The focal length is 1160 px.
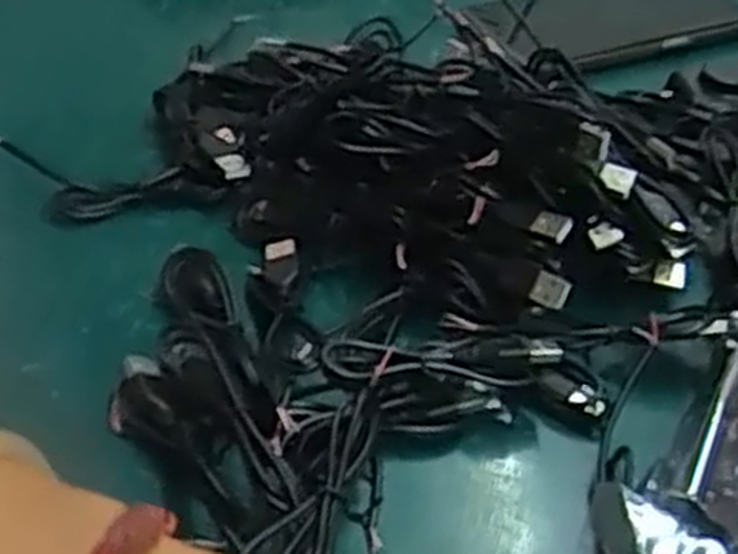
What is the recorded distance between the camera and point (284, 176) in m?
0.51

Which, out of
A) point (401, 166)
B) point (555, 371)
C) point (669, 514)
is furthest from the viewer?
point (401, 166)

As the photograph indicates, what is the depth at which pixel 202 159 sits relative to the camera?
50.8 centimetres

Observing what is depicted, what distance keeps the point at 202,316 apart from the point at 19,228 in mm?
100

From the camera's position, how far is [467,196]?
0.46 metres

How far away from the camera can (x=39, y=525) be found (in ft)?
0.84

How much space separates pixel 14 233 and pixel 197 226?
7.5cm

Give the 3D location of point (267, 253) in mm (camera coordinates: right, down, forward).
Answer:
(-41, -10, 474)

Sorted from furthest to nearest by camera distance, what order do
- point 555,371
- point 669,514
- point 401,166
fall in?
point 401,166 > point 555,371 > point 669,514

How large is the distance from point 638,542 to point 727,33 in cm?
37.2

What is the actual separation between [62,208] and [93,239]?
2.3cm

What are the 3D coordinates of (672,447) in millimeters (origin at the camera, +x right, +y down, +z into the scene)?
(104, 58, 398)

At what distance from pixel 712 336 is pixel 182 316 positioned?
202 millimetres

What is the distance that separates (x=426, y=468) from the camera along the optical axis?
0.41 meters

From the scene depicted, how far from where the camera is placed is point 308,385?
40.5 centimetres

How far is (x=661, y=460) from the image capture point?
1.284ft

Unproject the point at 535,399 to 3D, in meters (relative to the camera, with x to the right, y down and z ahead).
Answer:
(0.061, 0.045, 0.427)

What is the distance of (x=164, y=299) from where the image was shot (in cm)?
45.3

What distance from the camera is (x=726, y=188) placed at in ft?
1.65

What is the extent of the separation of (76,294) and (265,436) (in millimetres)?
127

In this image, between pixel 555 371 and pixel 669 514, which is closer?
pixel 669 514

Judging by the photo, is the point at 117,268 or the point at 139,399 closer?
the point at 139,399
